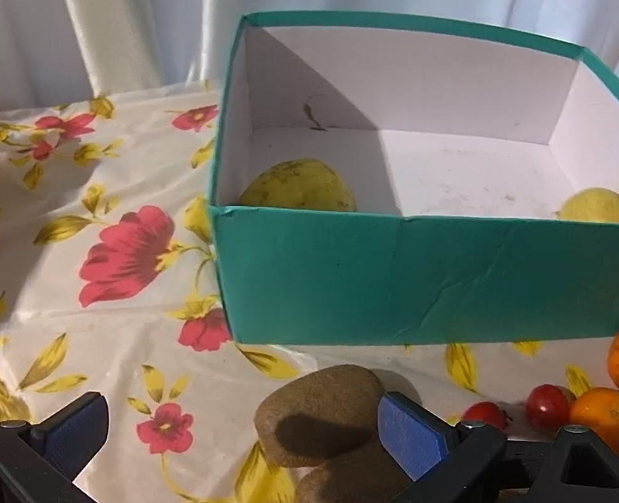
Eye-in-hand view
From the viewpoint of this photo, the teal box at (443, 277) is 0.216 m away.
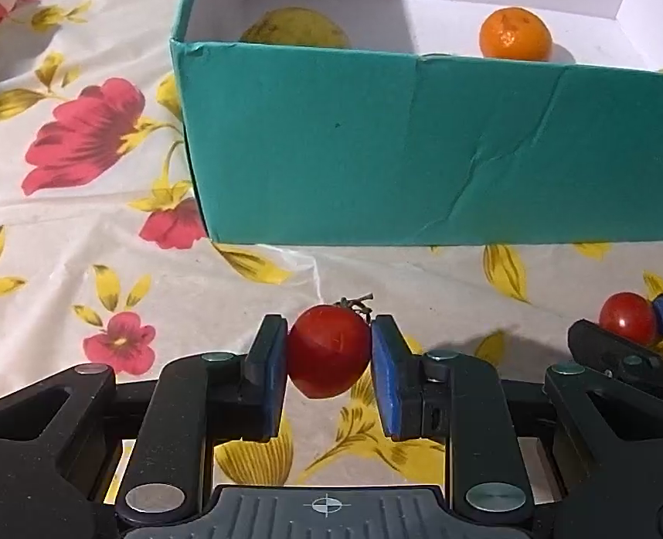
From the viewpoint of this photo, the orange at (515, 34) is 0.299 m away.
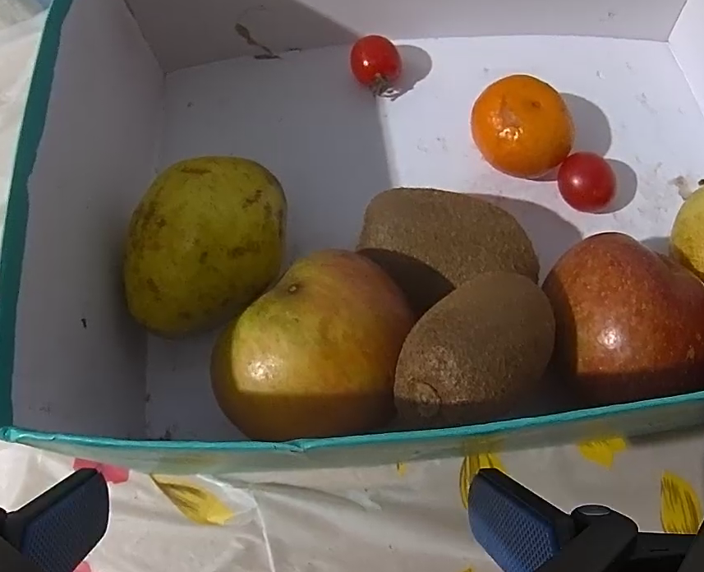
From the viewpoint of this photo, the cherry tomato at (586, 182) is 0.245 m away.
